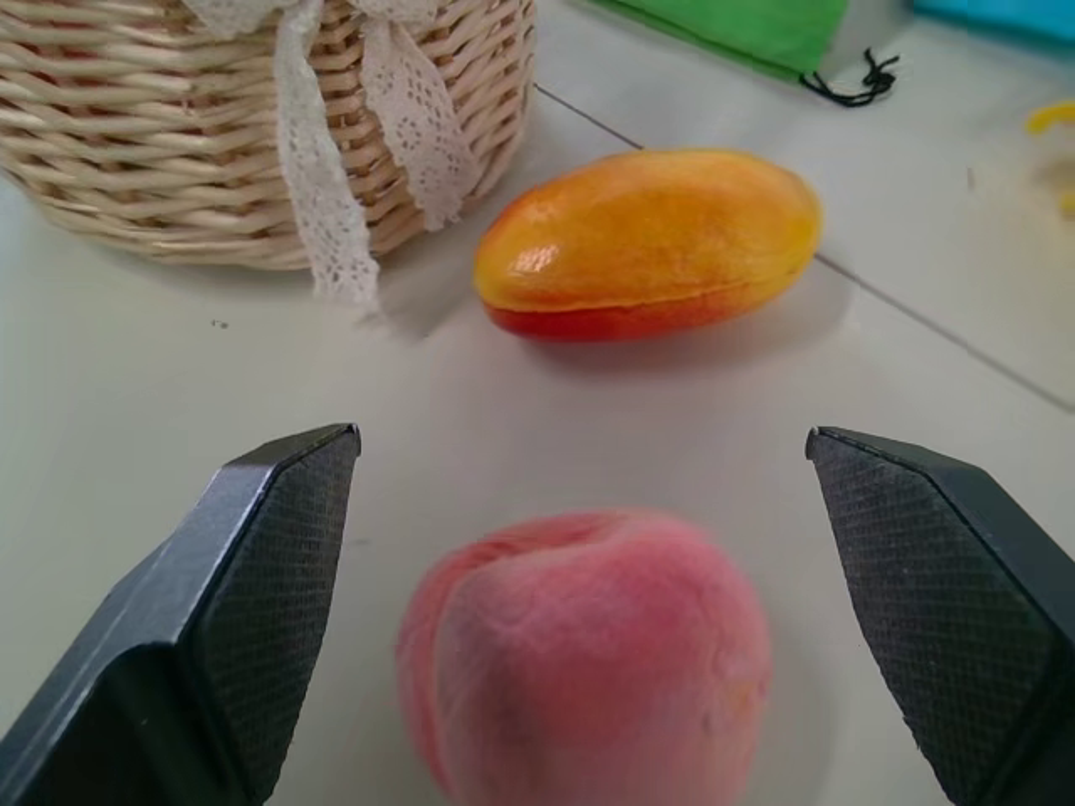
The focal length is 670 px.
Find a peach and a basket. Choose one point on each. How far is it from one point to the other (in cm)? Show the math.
Peach: pixel (640, 244), depth ≈ 18.7 cm
Basket: pixel (140, 118), depth ≈ 17.7 cm
Offset in the image plane ≈ 14.0 cm
Depth offset = 18.7 - 17.7 = 1.0 cm
Distance = √(offset in the image plane² + depth offset²) = √(14.0² + 1.0²) = 14.0 cm
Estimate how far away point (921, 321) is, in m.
0.228
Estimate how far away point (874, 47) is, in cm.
32.7
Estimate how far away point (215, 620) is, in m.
0.060
